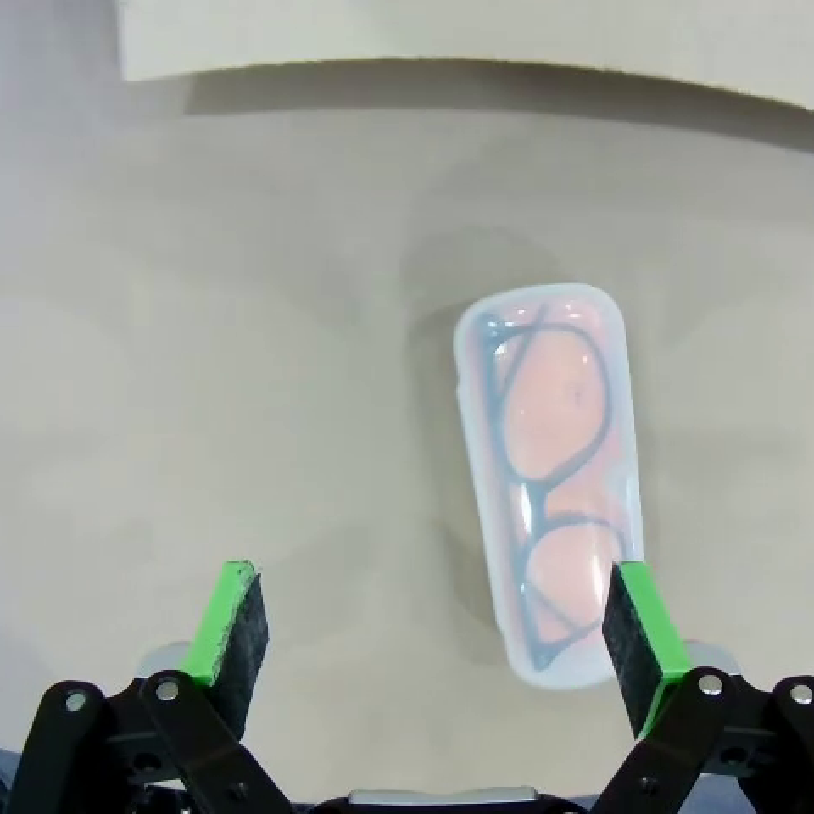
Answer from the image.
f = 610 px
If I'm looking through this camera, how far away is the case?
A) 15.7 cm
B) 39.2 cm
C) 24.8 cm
C)
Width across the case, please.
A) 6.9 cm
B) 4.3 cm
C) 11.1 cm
A)
